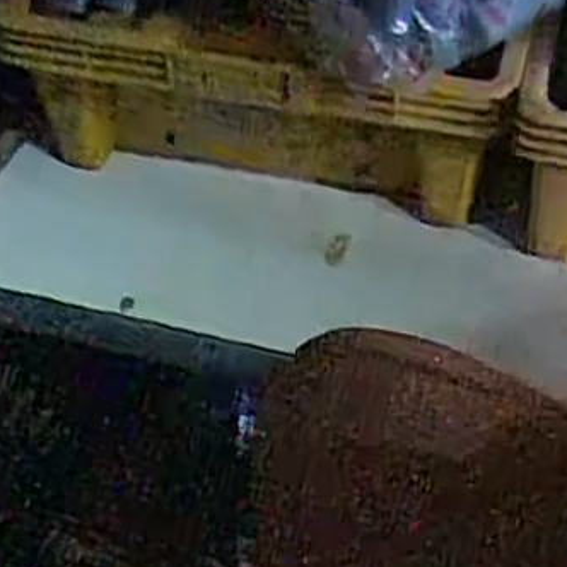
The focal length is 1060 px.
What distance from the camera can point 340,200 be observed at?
2.474ft

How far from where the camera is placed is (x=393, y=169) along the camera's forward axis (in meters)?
0.703

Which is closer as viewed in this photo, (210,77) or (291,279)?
(210,77)

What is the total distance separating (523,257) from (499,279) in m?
0.025

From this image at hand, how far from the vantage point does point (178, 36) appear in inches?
25.76

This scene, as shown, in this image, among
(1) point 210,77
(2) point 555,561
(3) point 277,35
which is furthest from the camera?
(1) point 210,77

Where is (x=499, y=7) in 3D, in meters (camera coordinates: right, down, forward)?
(0.130, -0.165, 0.630)

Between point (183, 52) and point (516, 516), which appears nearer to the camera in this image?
point (516, 516)

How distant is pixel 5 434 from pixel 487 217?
370 millimetres

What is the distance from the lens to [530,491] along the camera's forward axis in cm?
47.5

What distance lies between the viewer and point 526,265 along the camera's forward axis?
0.716 metres

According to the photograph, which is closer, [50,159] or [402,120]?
[402,120]

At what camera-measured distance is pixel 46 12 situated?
689 mm

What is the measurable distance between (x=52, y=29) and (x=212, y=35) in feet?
0.386

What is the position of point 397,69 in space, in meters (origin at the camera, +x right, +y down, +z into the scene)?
(0.065, -0.123, 0.607)

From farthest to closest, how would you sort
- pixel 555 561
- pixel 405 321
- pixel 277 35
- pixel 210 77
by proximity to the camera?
pixel 405 321 → pixel 210 77 → pixel 277 35 → pixel 555 561

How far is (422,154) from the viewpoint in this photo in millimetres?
676

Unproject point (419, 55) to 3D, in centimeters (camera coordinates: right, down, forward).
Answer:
(7.8, -13.1, 60.8)

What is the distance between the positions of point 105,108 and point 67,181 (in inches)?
2.79

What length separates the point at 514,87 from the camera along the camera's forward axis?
0.634 meters

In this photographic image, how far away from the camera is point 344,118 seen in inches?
26.19

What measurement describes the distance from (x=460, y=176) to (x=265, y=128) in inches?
5.28

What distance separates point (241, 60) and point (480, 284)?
0.717 feet
